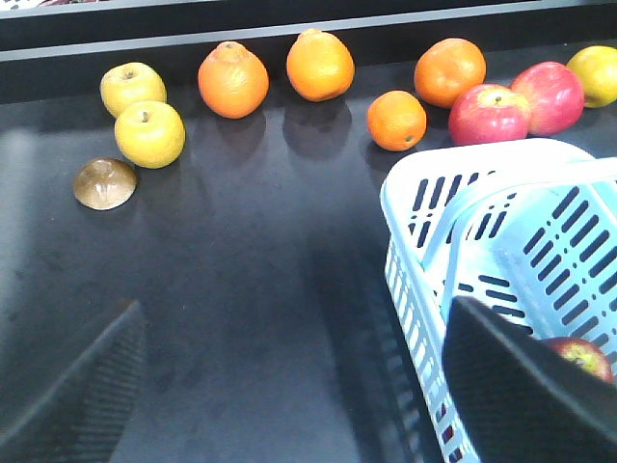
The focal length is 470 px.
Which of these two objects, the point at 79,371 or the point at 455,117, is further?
the point at 455,117

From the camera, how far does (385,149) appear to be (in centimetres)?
64.0

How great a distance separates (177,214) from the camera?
1.853ft

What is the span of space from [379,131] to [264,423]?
365 mm

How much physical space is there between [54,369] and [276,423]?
37.7 cm

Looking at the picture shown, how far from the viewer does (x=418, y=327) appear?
41.3 centimetres

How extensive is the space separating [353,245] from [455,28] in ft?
1.33

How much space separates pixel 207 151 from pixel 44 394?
569 mm

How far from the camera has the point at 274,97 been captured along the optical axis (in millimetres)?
703

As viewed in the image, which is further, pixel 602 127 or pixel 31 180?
pixel 602 127

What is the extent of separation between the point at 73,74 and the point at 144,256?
31.0cm

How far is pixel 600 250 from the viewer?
1.370 feet

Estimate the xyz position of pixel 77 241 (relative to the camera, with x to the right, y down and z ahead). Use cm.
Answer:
(-24.8, 3.4, 53.8)

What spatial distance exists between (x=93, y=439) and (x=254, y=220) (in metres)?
0.47

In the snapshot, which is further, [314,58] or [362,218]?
[314,58]

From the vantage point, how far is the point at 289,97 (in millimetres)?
704

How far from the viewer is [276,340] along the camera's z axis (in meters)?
0.47

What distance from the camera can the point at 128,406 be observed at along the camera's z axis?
0.11 meters

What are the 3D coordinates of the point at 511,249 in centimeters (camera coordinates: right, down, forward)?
(23.1, 4.2, 52.5)

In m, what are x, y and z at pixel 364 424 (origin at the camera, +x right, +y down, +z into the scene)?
(0.058, 0.189, 0.427)

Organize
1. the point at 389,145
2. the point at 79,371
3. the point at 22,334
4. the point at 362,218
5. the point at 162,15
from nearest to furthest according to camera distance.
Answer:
the point at 79,371 < the point at 22,334 < the point at 362,218 < the point at 389,145 < the point at 162,15

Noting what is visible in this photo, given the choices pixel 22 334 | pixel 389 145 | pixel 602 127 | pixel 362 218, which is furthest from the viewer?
pixel 602 127

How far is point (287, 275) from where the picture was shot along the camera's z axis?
1.699 feet
